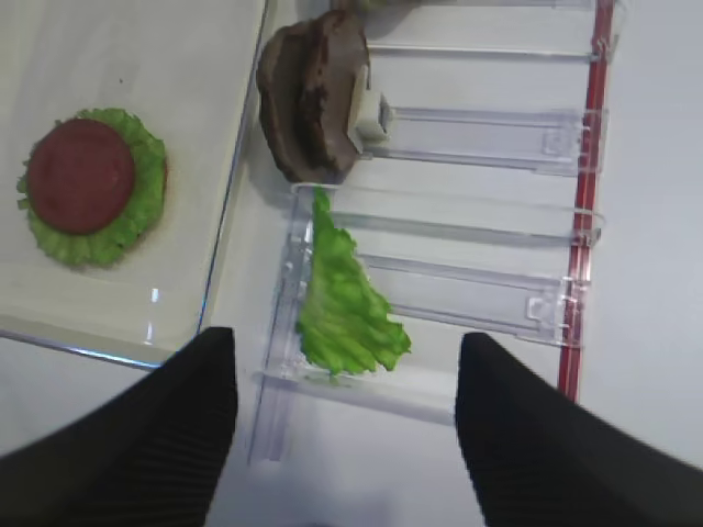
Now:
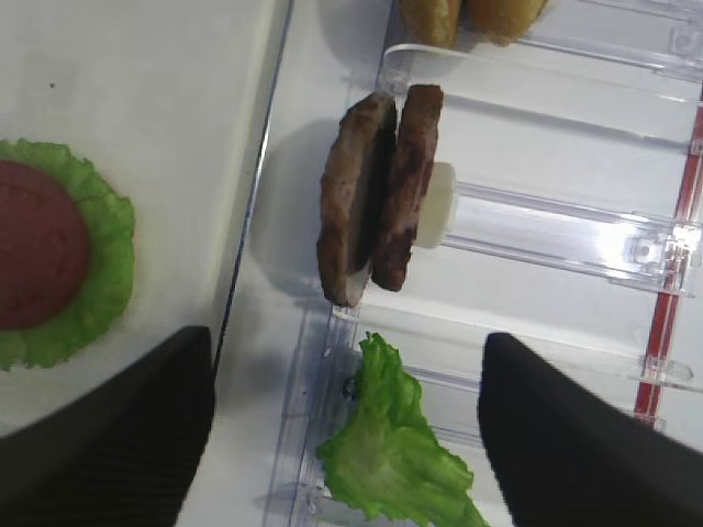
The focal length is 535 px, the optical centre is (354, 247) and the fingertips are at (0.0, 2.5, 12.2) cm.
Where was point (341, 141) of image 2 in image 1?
[271, 38]
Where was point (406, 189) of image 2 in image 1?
[311, 59]
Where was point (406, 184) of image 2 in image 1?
[311, 56]
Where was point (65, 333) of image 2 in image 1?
[116, 236]
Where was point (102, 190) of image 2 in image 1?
[145, 135]
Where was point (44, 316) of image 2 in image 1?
[102, 223]
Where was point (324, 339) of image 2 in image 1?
[301, 239]
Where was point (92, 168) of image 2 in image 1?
[140, 122]
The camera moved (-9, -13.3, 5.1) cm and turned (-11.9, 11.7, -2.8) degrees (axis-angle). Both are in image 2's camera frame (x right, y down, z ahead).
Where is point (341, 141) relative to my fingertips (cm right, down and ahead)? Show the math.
Same point in image 1: (271, 38)
Lens distortion: small
With the camera's turn undone = (271, 38) rotated by (11.9, -11.7, 2.8) degrees = (152, -129)
Shift in y = -129 - 141 = -270 px
Pixels from centre = -129 - 247 = -376 px
Depth = (focal length · move down - pixels from centre · move ahead) / shift = (535 · (-13.3) - (-376) · 5.1) / (-270) = (-7115.5 - (-1917.6)) / (-270) = -5197.9 / (-270) = 19.3 cm
Right of the camera = (x - centre x) · depth / focal length = (341 - 354) · 19.3 / 535 = -0.5 cm
Down from the camera = (y - centre y) · depth / focal length = (141 - 247) · 19.3 / 535 = -3.8 cm
From the fingertips = (right, down, depth) - fingertips = (-0.5, -3.8, 19.3) - (0.0, 2.5, 12.2) = (-0.5, -6.3, 7.1) cm
Would closing now pinch that exact spot? no
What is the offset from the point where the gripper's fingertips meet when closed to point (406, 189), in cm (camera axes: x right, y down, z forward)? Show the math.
Same point in image 1: (311, 59)
Lens distortion: small
With the camera's turn undone = (311, 59) rotated by (11.9, -11.7, 2.8) degrees = (200, -94)
Shift in y = -94 - 189 = -283 px
Pixels from centre = -94 - 247 = -341 px
Depth = (focal length · move down - pixels from centre · move ahead) / shift = (535 · (-13.3) - (-341) · 5.1) / (-283) = (-7115.5 - (-1739.1)) / (-283) = -5376.4 / (-283) = 19.0 cm
Right of the camera = (x - centre x) · depth / focal length = (406 - 354) · 19.0 / 535 = 1.8 cm
Down from the camera = (y - centre y) · depth / focal length = (189 - 247) · 19.0 / 535 = -2.1 cm
From the fingertips = (right, down, depth) - fingertips = (1.8, -2.1, 19.0) - (0.0, 2.5, 12.2) = (1.8, -4.6, 6.8) cm
Would closing now pinch that exact spot? no
